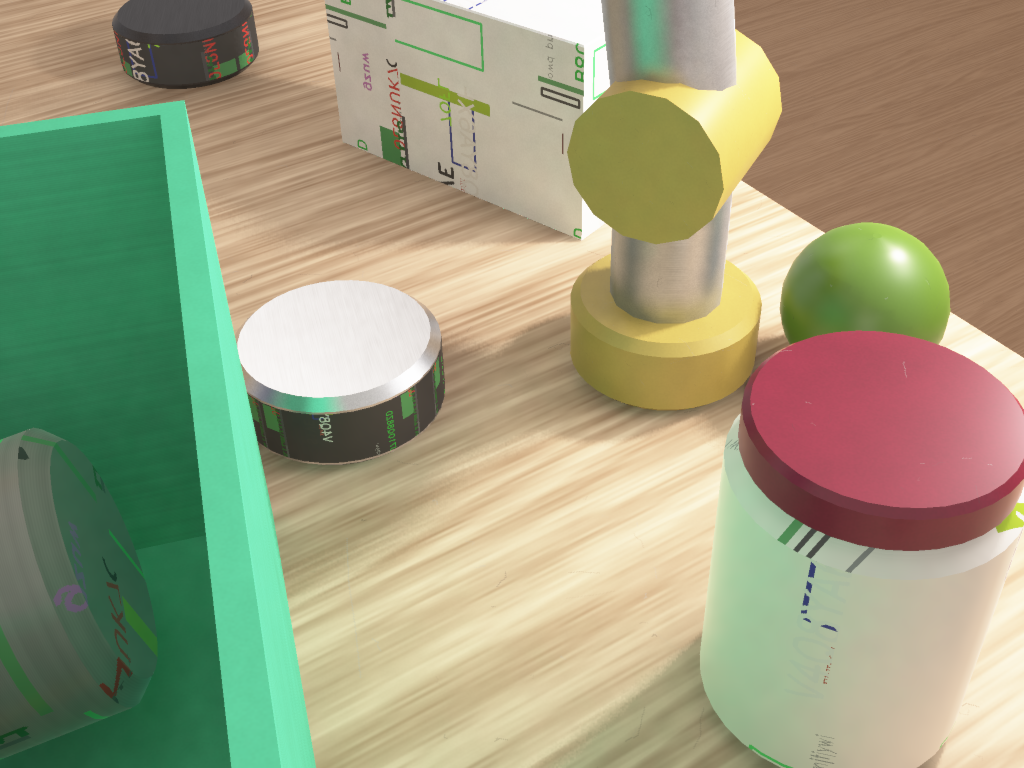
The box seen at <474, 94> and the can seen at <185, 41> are twenty-two centimetres apart.
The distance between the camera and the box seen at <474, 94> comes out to fifty-nine centimetres.
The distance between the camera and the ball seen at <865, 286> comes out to forty-six centimetres.
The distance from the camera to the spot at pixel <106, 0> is eighty-five centimetres.
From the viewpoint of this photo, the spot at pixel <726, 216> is forty-seven centimetres away.
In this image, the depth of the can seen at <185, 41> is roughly seventy-two centimetres.
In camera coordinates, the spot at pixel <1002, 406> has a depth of thirty-two centimetres.
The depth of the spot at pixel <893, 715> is thirty-four centimetres.
